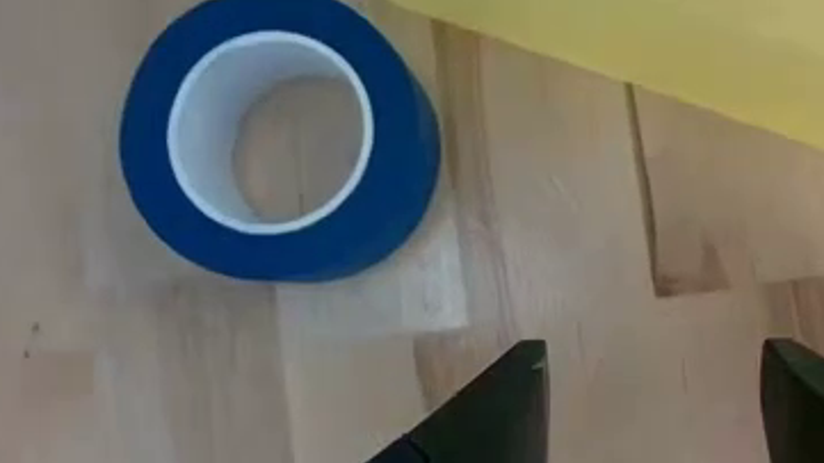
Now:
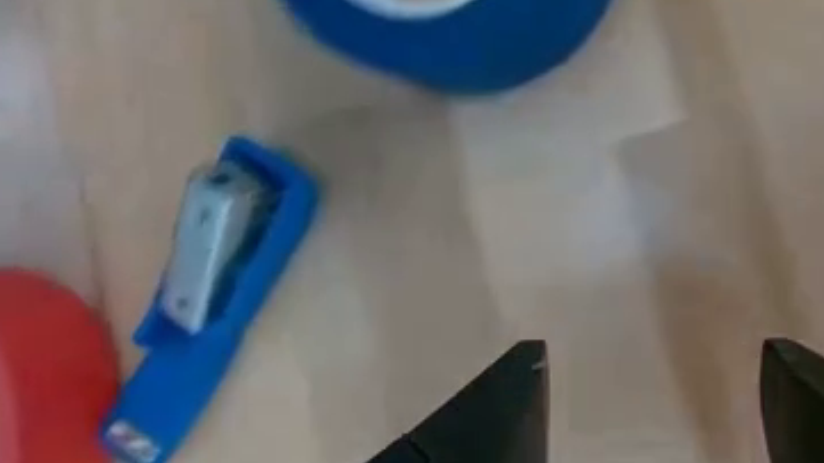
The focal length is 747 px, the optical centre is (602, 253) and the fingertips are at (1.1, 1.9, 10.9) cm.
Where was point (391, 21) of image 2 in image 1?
[248, 234]
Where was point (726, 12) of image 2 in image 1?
[510, 239]
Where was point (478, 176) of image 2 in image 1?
[292, 352]
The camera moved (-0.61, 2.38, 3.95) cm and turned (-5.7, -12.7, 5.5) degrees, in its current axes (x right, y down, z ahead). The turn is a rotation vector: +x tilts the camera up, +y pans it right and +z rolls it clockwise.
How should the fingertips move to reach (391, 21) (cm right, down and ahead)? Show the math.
Same point in image 1: (248, 234)
Lens distortion: small
Without the rotation = (248, 234) rotated by (5.7, 12.7, -5.5) degrees = (429, 187)
Shift in y = 187 - 21 = 166 px
Pixels from centre = 187 - 253 = -66 px
Depth = (focal length · move down - pixels from centre · move ahead) / shift = (747 · 2.38 - (-66) · 3.95) / 166 = (1777.86 - (-260.7)) / 166 = 2038.56 / 166 = 12.3 cm
Right of the camera = (x - centre x) · depth / focal length = (391 - 602) · 12.3 / 747 = -3.5 cm
Down from the camera = (y - centre y) · depth / focal length = (21 - 253) · 12.3 / 747 = -3.8 cm
Offset = (right, down, depth) - fingertips = (-3.5, -3.8, 12.3) - (1.1, 1.9, 10.9) = (-4.6, -5.7, 1.4) cm
Between the fingers? no
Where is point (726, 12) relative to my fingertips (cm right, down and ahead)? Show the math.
Same point in image 1: (510, 239)
Lens distortion: small
Without the rotation = (510, 239) rotated by (5.7, 12.7, -5.5) degrees = (672, 165)
Shift in y = 165 - 12 = 153 px
Pixels from centre = 165 - 253 = -88 px
Depth = (focal length · move down - pixels from centre · move ahead) / shift = (747 · 2.38 - (-88) · 3.95) / 153 = (1777.86 - (-347.6)) / 153 = 2125.46 / 153 = 13.9 cm
Right of the camera = (x - centre x) · depth / focal length = (726 - 602) · 13.9 / 747 = 2.3 cm
Down from the camera = (y - centre y) · depth / focal length = (12 - 253) · 13.9 / 747 = -4.5 cm
Offset = (right, down, depth) - fingertips = (2.3, -4.5, 13.9) - (1.1, 1.9, 10.9) = (1.2, -6.4, 3.0) cm
Between the fingers? no
